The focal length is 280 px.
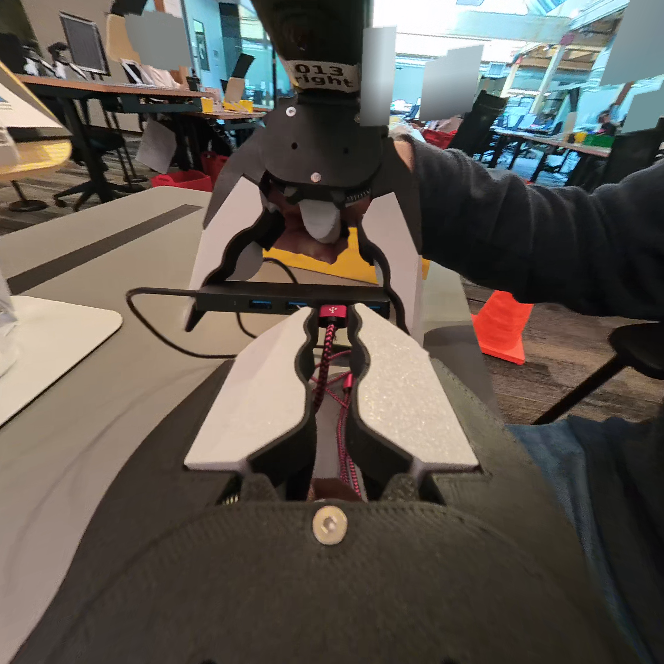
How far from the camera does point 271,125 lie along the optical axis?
16.4cm

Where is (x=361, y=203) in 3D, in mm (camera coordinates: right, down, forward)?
(21, -93, 200)

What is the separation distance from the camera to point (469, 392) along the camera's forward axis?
0.080m

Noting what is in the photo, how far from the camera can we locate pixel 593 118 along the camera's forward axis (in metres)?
4.347

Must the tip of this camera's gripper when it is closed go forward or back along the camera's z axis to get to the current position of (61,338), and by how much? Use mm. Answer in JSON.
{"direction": "forward", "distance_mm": 148}

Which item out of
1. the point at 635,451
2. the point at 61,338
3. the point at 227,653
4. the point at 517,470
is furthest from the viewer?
the point at 61,338

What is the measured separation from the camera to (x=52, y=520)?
0.578ft

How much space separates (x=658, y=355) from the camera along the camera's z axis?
0.852 ft

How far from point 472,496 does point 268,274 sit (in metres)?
0.419

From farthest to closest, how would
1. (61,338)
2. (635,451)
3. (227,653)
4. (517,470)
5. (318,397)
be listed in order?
(61,338)
(635,451)
(318,397)
(517,470)
(227,653)

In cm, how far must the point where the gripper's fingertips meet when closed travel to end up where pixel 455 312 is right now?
31.2

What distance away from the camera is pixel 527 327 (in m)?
1.627

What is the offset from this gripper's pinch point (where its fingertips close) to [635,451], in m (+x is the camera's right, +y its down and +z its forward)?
(0.244, 0.106, 0.081)

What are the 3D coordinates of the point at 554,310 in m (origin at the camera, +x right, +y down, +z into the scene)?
(1.453, -0.143, 1.816)

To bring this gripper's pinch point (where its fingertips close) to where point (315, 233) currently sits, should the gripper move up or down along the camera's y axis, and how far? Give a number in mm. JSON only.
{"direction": "up", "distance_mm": 60}

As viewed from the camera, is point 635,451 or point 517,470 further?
point 635,451

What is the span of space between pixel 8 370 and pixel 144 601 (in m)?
0.343

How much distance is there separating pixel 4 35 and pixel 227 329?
288.4cm

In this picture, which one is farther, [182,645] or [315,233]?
[315,233]

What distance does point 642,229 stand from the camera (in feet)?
0.834

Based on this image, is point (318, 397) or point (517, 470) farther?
point (318, 397)

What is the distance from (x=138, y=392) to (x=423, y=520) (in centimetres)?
28.0

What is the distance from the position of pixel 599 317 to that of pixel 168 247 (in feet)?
7.833

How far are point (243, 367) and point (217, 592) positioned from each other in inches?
2.23

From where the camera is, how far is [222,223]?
0.169 meters

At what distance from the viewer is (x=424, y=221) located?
0.857ft

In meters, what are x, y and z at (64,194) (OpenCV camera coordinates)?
(-2.240, -1.151, 2.333)
